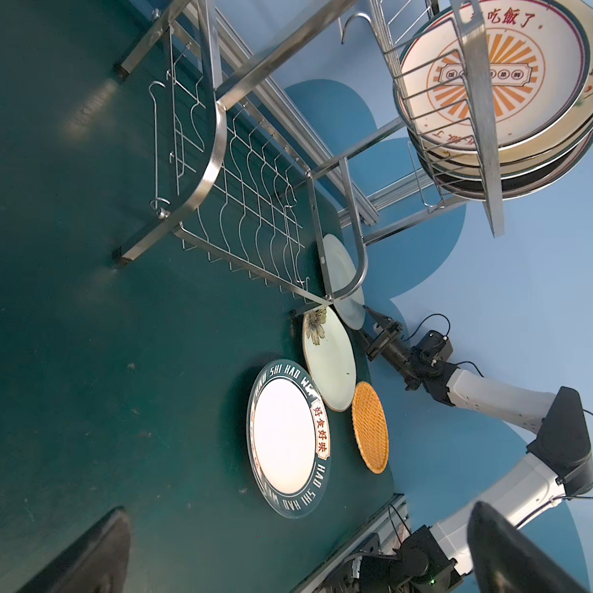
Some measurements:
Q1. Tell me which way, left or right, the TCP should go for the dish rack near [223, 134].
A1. left

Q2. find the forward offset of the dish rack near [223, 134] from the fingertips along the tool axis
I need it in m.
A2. 0.233 metres

